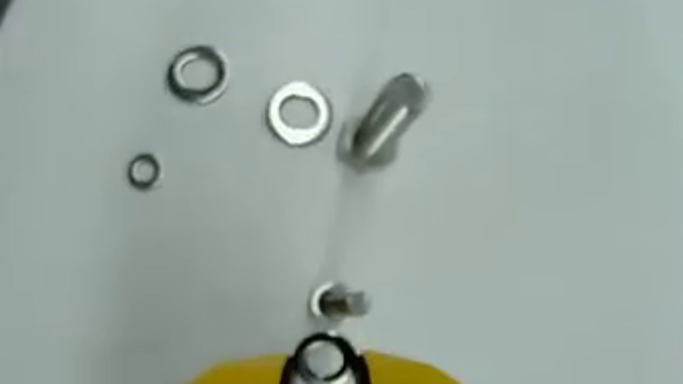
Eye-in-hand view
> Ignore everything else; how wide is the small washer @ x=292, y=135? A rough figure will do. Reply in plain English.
It measures about 0.03 m.
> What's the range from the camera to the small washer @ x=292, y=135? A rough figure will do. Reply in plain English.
0.23 m.
